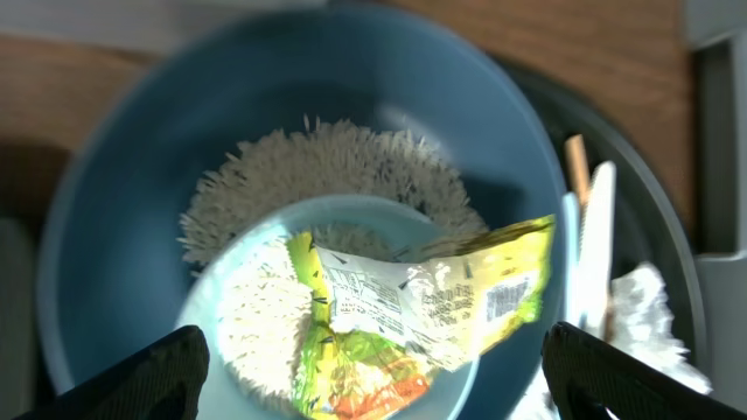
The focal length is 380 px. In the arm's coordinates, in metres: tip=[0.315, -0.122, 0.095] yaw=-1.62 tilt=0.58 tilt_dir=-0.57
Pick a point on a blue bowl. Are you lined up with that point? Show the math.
Blue bowl: pixel (358, 63)
Where the gripper would land: (322, 295)
Gap right in the image ≈ 0.011 m
Gap up in the image ≈ 0.098 m
Image right, in the arm's axes = (cos(yaw), sin(yaw)) = (cos(-1.62), sin(-1.62)) = (-0.049, -0.999)
Image up, in the arm's axes = (-sin(yaw), cos(yaw)) = (0.999, -0.049)
Move = gap right * image right + gap up * image up = 0.011 * (-0.049, -0.999) + 0.098 * (0.999, -0.049) = (0.097, -0.016) m
New position = tip + move = (0.315, -0.122) + (0.097, -0.016) = (0.412, -0.138) m
Length of the move = sqrt(0.097^2 + (-0.016)^2) = 0.098 m
Lined up (within 0.02 m)? 0.098 >= 0.02, so no
